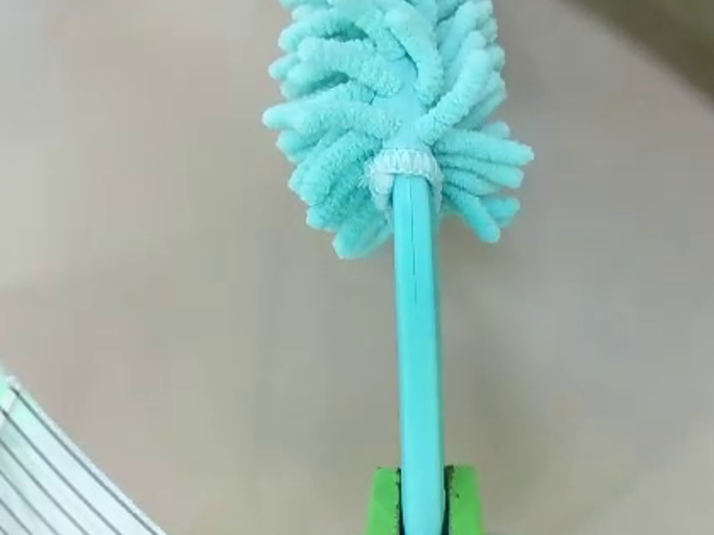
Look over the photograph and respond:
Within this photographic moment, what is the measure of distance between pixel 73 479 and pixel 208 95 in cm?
39.3

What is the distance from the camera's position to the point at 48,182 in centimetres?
39.0

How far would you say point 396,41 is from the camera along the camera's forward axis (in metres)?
0.148

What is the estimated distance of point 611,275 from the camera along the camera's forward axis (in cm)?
31.6

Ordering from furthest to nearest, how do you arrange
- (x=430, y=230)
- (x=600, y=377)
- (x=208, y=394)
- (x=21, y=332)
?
(x=21, y=332) → (x=208, y=394) → (x=600, y=377) → (x=430, y=230)

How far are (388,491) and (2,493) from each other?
595mm

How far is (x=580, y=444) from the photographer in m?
0.312

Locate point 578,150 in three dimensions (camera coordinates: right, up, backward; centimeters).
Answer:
(12.3, 6.7, -32.4)

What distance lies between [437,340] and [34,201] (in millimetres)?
362

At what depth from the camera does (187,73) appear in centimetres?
37.3

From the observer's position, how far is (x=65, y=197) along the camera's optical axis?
38.6 cm

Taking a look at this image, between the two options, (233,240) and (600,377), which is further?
(233,240)

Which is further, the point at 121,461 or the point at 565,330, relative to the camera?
the point at 121,461

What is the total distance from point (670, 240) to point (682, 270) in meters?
0.018

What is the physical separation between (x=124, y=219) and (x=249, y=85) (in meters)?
0.115

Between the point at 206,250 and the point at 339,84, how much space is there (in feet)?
0.749

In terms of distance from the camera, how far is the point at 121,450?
0.366m

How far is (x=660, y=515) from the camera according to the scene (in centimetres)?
29.9

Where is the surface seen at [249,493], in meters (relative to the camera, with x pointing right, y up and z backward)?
(-0.066, -0.134, -0.347)

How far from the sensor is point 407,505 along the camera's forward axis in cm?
12.1

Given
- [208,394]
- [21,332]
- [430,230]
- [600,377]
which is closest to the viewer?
[430,230]

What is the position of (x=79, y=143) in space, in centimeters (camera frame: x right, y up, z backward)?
(-19.0, 8.7, -38.6)

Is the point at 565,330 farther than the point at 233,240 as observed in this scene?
No
